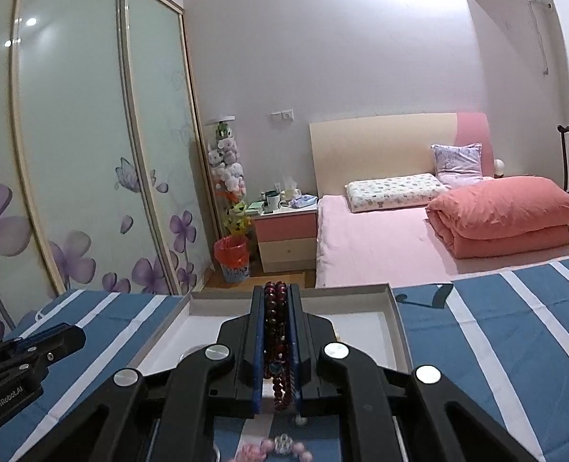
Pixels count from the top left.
> Checking: how far is the spot at (327, 52) from my camera right now? [metres] Number only.
1.96
> Which of the spot at (275, 173) or the spot at (427, 238) is the shorter distance from the camera?
spot at (427, 238)
> Say how far the spot at (275, 173) is from the spot at (282, 371). [metres] Number only.
2.27
> For this image, determine the depth of the spot at (99, 148). [metres] Number only.
1.20
